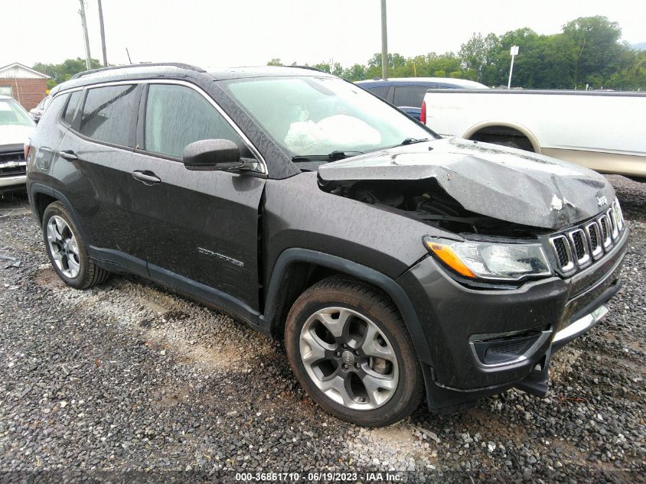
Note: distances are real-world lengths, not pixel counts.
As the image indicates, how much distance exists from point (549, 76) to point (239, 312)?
8030 centimetres

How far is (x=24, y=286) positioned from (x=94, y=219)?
1.34 metres

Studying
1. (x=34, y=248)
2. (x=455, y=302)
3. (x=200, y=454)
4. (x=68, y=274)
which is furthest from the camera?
(x=34, y=248)

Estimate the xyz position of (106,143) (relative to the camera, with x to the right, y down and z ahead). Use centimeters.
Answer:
(-155, -71, 340)

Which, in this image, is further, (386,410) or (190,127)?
(190,127)

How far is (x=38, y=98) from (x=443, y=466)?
66.6 m

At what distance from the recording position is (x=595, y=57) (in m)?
71.0

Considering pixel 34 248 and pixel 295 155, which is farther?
pixel 34 248

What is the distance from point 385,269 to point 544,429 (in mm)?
1224

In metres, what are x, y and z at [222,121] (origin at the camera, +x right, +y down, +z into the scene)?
(-0.57, -0.69, 2.70)

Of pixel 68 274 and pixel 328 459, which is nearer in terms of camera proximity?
pixel 328 459

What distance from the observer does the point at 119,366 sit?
118 inches

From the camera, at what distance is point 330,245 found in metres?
2.19

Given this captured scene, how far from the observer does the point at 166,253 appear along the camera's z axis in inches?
120

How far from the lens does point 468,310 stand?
75.4 inches

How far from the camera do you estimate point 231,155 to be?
8.03ft

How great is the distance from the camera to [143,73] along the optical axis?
3257mm

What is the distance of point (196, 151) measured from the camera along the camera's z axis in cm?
239

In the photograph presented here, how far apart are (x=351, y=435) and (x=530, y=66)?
268ft

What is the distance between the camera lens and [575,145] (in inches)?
236

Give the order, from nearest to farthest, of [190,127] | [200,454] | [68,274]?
[200,454], [190,127], [68,274]

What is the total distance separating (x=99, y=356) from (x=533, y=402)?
266 centimetres

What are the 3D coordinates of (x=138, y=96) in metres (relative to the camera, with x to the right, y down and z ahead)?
(-1.24, -0.98, 3.21)
